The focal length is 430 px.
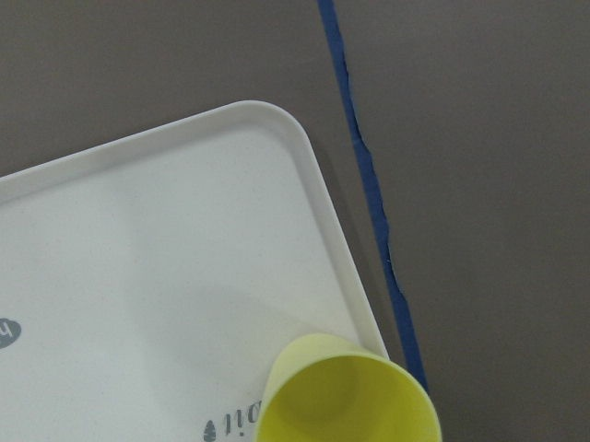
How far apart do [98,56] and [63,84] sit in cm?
2.6

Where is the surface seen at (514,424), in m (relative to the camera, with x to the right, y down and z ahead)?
(0.138, 0.126, 0.268)

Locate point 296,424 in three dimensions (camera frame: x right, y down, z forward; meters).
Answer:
(0.001, 0.114, 0.244)

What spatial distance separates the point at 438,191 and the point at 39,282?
0.796ft

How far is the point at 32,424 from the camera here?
0.239 m

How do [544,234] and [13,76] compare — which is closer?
[13,76]

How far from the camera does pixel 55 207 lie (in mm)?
246

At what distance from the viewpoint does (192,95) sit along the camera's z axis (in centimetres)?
25.7

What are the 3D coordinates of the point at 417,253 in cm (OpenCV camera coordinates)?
(7.6, 1.9, 26.6)

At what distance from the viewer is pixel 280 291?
0.256 m

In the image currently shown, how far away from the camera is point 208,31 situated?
0.260 meters

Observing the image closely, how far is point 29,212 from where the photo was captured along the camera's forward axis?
0.244 metres

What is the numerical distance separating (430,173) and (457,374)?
4.96 inches

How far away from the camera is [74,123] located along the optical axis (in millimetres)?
250

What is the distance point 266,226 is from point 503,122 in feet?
0.547

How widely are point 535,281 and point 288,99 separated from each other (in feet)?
0.636

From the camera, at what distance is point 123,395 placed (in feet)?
0.803

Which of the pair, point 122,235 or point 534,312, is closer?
point 122,235

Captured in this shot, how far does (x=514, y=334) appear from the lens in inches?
10.64

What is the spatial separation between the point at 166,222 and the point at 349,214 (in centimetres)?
11.0
